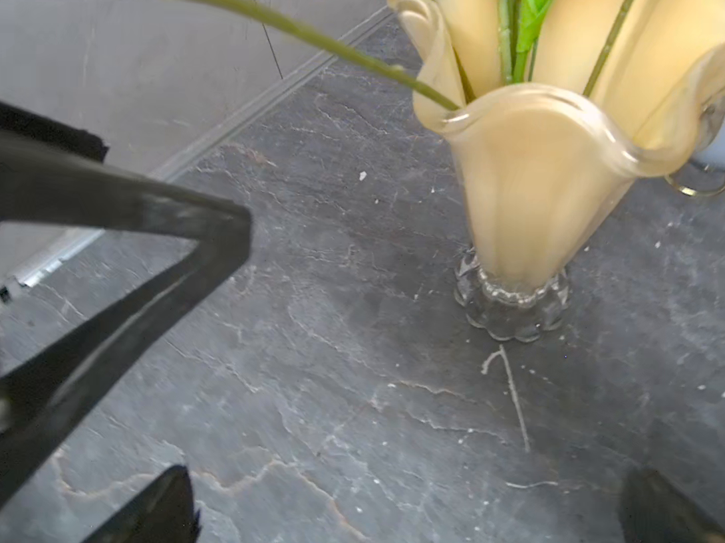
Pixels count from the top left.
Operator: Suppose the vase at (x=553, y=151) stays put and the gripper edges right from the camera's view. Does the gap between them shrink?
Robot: yes
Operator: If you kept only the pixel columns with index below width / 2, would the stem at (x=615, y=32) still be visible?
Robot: no
